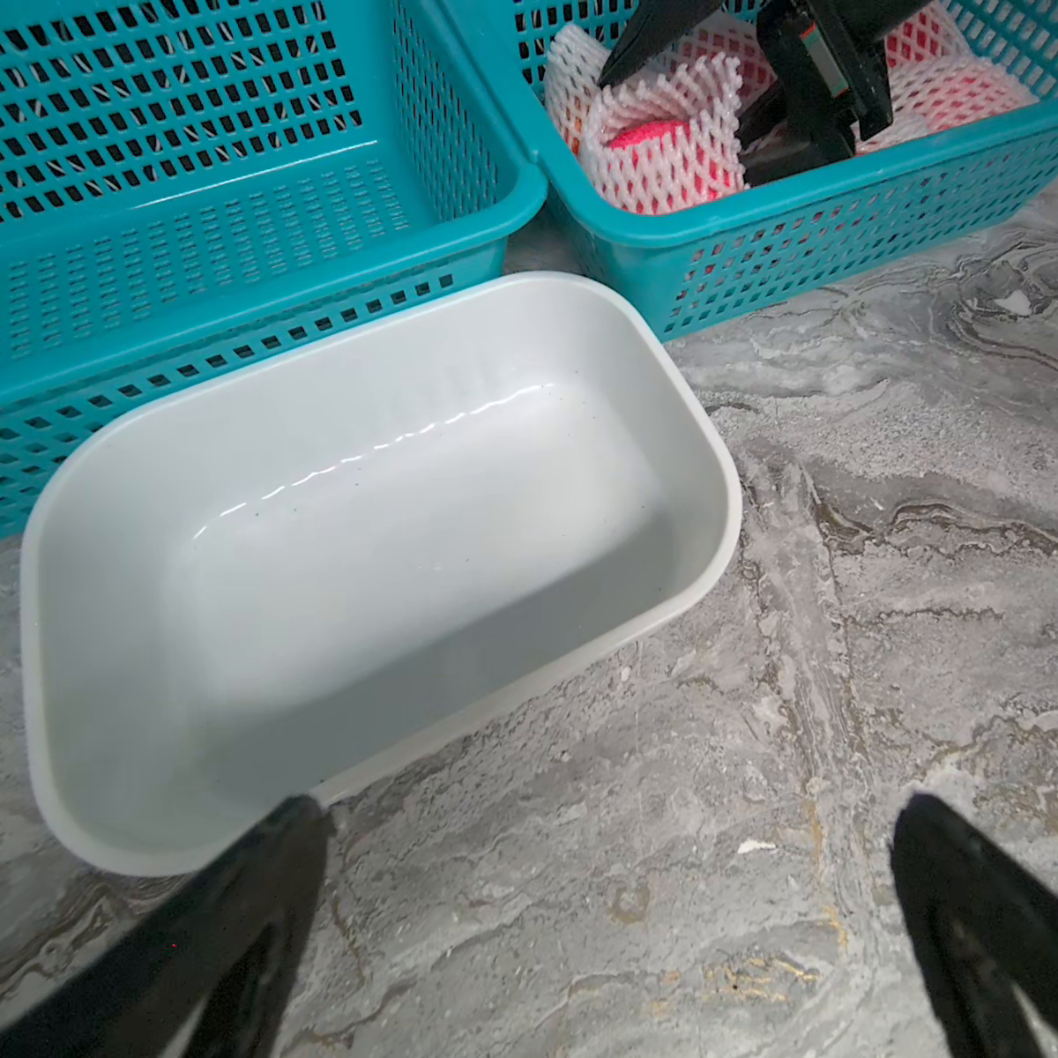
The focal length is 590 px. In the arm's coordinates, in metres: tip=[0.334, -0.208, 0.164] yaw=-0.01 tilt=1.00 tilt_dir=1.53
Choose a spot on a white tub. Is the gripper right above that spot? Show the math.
White tub: pixel (354, 541)
Spot straight below the gripper: (600, 856)
Offset right in the picture ~ -0.116 m
Offset up in the picture ~ 0.120 m
Picture right, in the arm's axes = (cos(yaw), sin(yaw)) = (cos(-0.01), sin(-0.01)) = (1.000, -0.010)
Picture up, in the arm's axes = (-sin(yaw), cos(yaw)) = (0.010, 1.000)
Move = offset right * picture right + offset up * picture up = -0.116 * (1.000, -0.010) + 0.120 * (0.010, 1.000) = (-0.115, 0.121) m
New position = tip + move = (0.334, -0.208) + (-0.115, 0.121) = (0.219, -0.087) m
Distance to move = sqrt((-0.115)**2 + 0.121**2) = 0.167 m
Lined up (within 0.02 m)? 0.167 >= 0.02, so no
